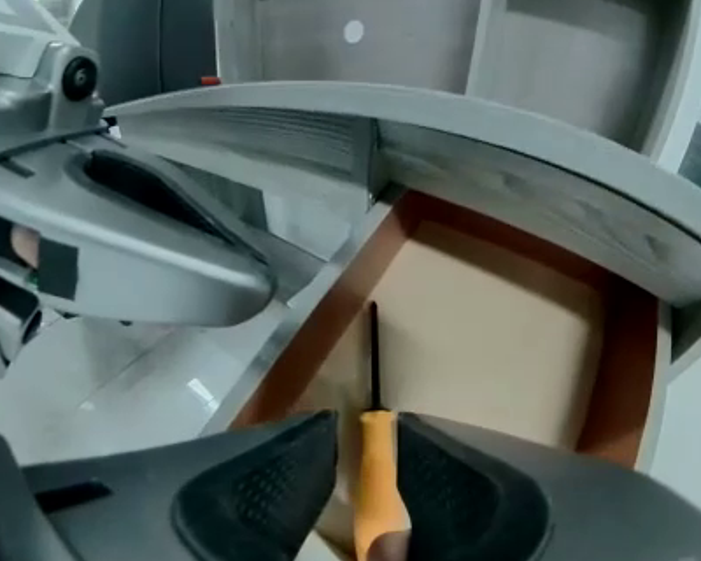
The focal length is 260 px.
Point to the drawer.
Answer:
(617,370)

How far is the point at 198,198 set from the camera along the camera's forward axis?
4.28 inches

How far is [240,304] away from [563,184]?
0.487 feet

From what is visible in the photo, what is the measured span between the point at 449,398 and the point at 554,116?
475 mm

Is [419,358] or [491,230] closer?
[419,358]

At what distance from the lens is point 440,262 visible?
0.20m

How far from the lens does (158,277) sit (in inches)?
2.77

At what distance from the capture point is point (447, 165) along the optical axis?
134 millimetres

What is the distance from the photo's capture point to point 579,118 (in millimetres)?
300

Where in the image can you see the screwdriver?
[377, 481]

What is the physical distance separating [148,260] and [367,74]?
616 millimetres

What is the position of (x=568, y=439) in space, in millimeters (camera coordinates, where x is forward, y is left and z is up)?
(120, -137, -100)

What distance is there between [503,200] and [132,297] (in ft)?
0.56

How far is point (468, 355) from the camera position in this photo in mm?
163

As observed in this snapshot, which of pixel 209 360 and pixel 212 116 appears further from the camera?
pixel 209 360

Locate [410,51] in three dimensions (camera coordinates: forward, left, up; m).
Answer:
(0.413, -0.111, 0.446)

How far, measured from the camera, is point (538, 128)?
6.0cm

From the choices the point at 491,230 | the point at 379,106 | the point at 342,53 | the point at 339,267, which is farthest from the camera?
the point at 342,53

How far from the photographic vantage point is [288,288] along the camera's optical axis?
0.70 metres
